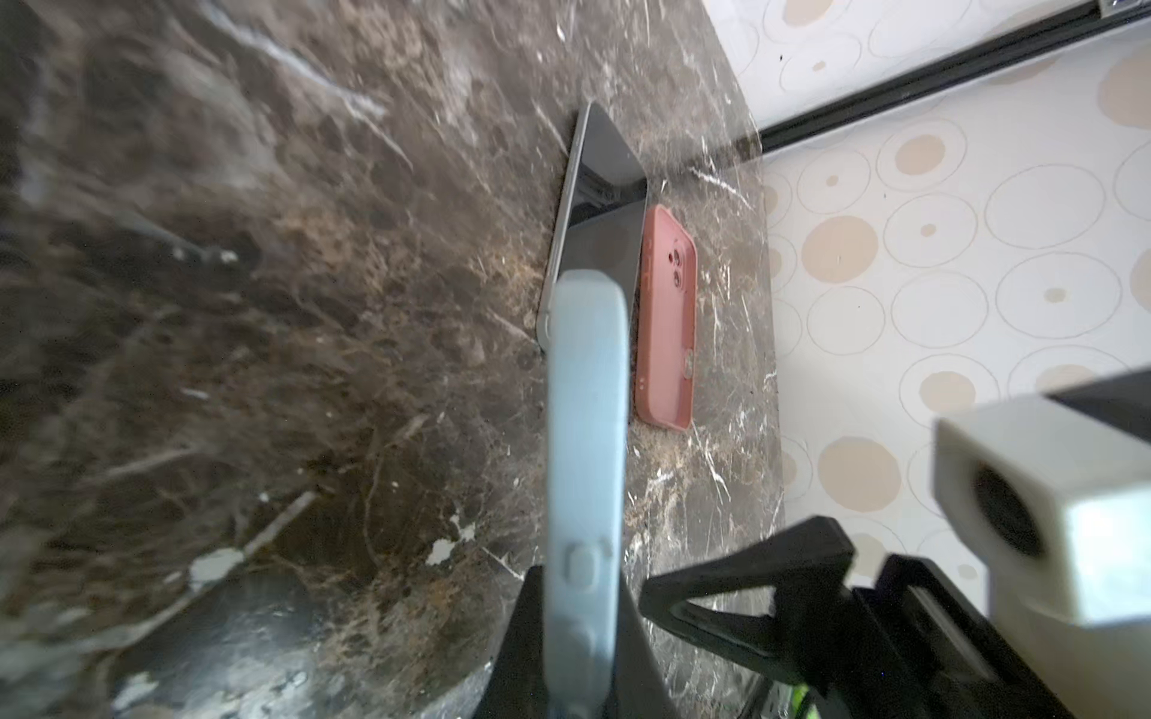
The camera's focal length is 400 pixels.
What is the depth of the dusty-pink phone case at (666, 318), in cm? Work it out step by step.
Physical span ≈ 15.5 cm
Edge pixels: (662, 427), (671, 214)
Span in pixels = sqrt((671 - 662)^2 + (427 - 214)^2) = 213 px
Depth = focal length * physical span / span in pixels = 400 * 15.5 / 213 = 29.1 cm
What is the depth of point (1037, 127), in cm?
53.8
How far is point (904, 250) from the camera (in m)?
0.610
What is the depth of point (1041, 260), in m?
0.524
